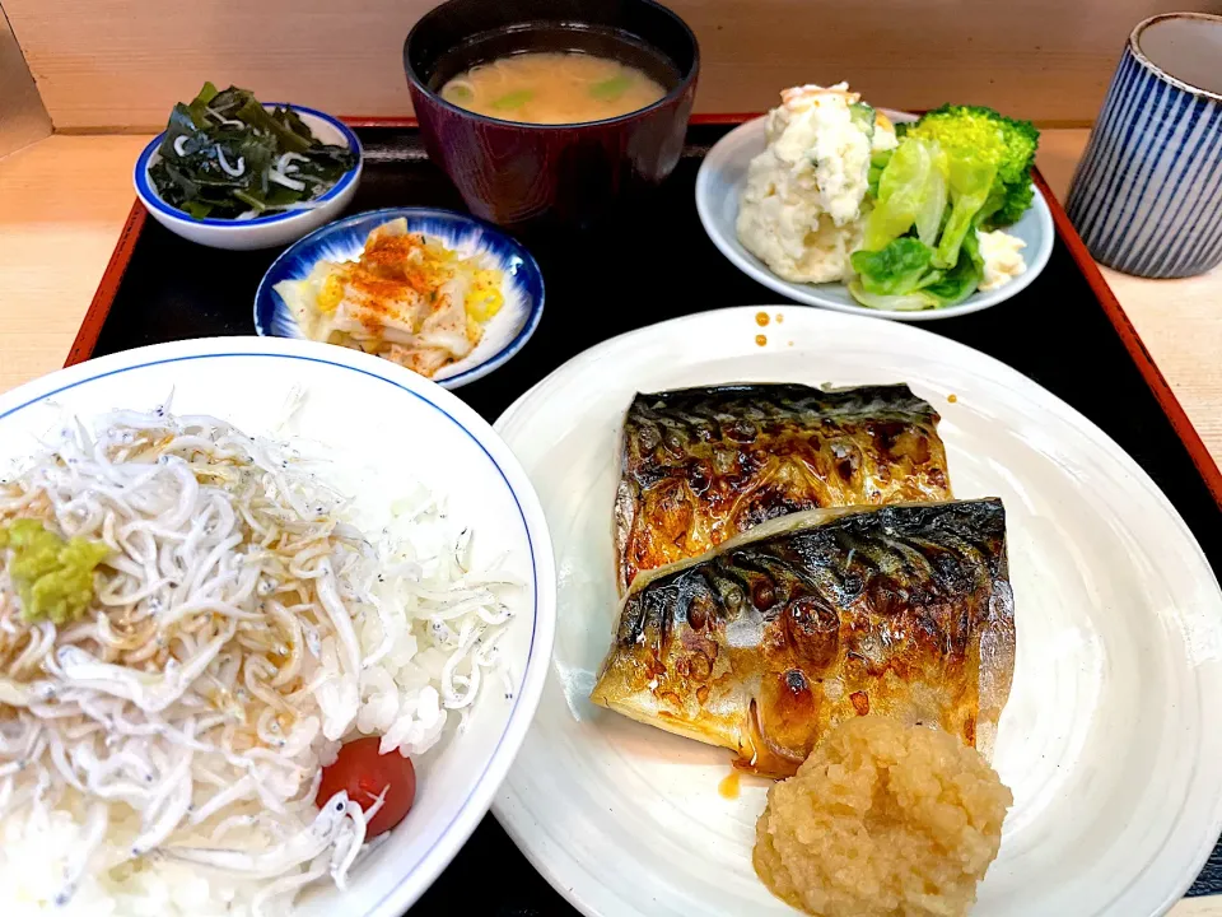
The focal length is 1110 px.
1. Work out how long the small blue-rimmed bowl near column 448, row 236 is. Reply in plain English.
Around 99 millimetres, longest side.
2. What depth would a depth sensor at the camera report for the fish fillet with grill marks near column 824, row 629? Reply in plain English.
Maybe 306 millimetres.
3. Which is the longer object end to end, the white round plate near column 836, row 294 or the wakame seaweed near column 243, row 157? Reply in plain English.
The white round plate wins.
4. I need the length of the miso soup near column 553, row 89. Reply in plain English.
My estimate is 84 millimetres.
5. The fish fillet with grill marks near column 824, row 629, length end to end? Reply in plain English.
It measures roughly 116 millimetres.
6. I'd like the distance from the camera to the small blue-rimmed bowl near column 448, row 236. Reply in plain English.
About 421 millimetres from the camera.
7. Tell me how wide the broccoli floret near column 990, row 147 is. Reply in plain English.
50 millimetres wide.
